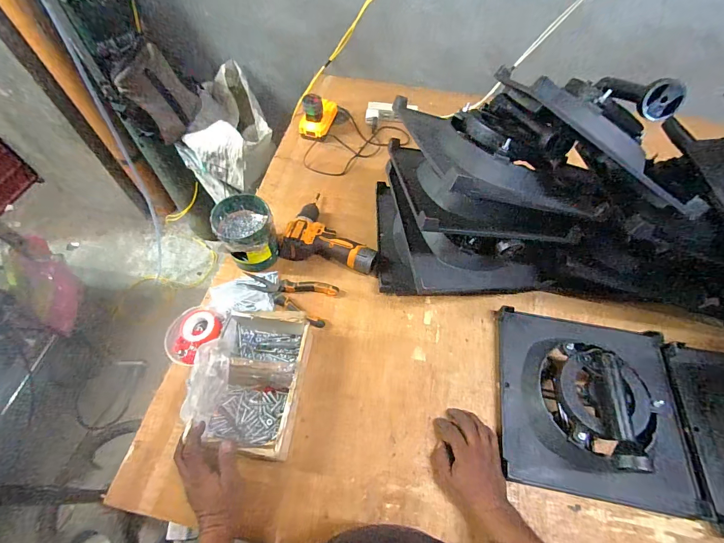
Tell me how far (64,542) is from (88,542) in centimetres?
10.7

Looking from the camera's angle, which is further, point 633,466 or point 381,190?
point 381,190

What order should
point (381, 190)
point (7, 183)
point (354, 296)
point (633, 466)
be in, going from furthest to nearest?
point (7, 183) → point (381, 190) → point (354, 296) → point (633, 466)

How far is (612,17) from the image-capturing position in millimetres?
843

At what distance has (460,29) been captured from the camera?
38.61 inches

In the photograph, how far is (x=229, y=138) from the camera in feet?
3.432

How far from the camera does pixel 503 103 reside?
1.845 ft

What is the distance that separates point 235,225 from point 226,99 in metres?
0.745

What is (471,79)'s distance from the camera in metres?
1.064

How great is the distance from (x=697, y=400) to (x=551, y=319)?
0.258 metres

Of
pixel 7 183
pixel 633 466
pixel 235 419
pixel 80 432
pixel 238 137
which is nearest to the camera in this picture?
pixel 633 466

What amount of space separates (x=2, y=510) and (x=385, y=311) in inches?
58.05

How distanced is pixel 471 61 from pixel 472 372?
35.93 inches

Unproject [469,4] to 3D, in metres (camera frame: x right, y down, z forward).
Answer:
(0.290, -0.719, 0.926)

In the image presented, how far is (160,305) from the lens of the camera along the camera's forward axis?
1652 millimetres

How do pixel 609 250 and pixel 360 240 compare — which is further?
pixel 360 240

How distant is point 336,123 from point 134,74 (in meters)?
0.581

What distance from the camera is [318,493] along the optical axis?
1.768 feet

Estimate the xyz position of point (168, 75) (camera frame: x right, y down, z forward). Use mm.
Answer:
(-580, -586, 1030)

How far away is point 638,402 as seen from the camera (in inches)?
21.70

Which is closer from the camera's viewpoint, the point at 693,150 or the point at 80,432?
the point at 693,150

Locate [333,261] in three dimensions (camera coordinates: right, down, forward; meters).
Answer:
(-0.062, -0.022, 0.751)

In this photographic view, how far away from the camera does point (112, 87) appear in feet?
3.220
